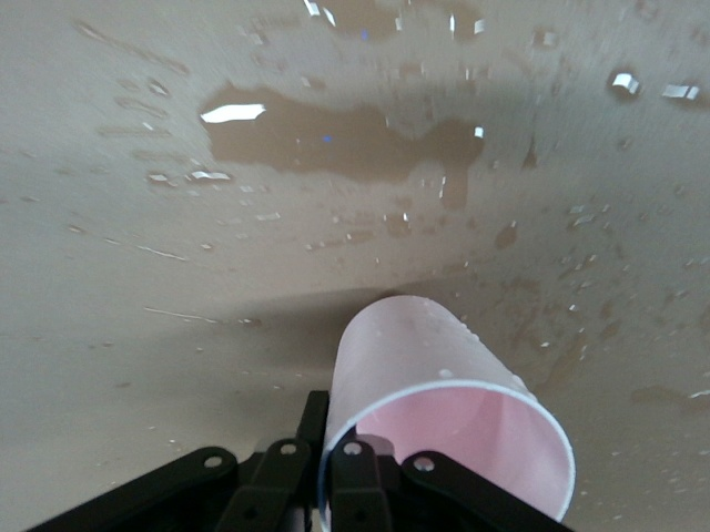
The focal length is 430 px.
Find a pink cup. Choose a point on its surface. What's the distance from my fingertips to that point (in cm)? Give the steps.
Where the fingertips would meet: pixel (331, 433), depth ≈ 16.4 cm
Pink cup: pixel (417, 382), depth ≈ 11.3 cm
Forward = object depth - fingertip depth = 11.3 - 16.4 = -5.1 cm
Right of the fingertips ≈ 2.6 cm
Down from the fingertips ≈ -3.3 cm
Total distance = √(forward² + right² + down²) = √((-5.1)² + 2.6² + (-3.3)²) = 6.6 cm
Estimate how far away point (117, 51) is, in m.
0.167
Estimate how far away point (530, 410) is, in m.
0.139
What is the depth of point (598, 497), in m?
0.252
